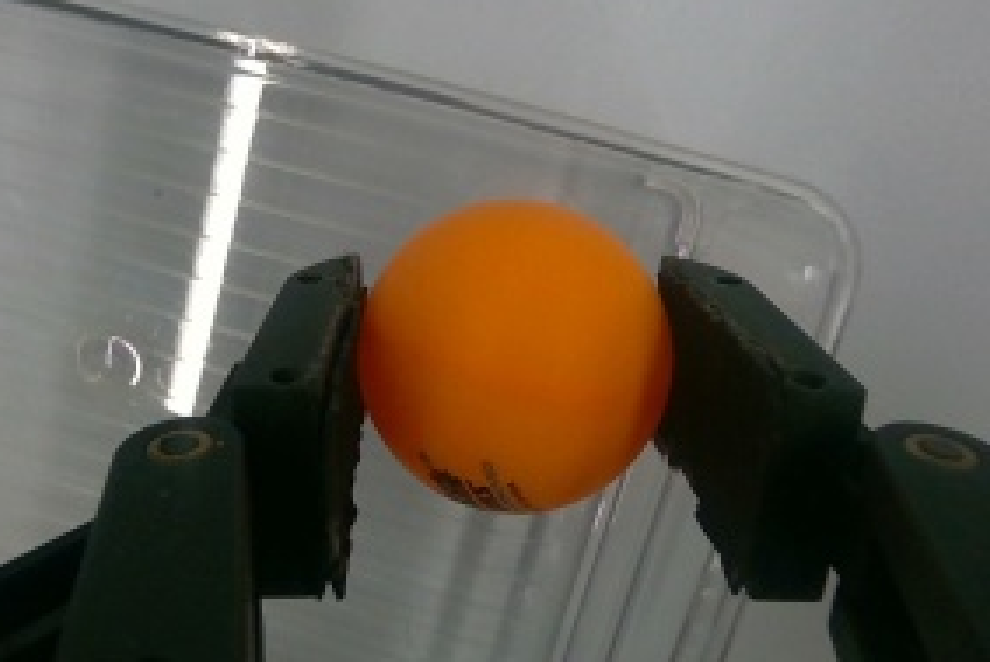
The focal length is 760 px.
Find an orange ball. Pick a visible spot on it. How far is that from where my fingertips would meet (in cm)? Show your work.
Where the fingertips would meet: pixel (509, 320), depth ≈ 11.4 cm
Orange ball: pixel (512, 352), depth ≈ 7.6 cm
Forward = object depth − fingertip depth = 7.6 − 11.4 = -3.8 cm
Right of the fingertips ≈ -0.3 cm
Down from the fingertips ≈ 0.1 cm
Straight-line distance = √(forward² + right² + down²) = √((-3.8)² + (-0.3)² + 0.1²) = 3.8 cm
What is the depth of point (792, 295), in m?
0.173
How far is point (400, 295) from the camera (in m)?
0.083
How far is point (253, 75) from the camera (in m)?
0.176
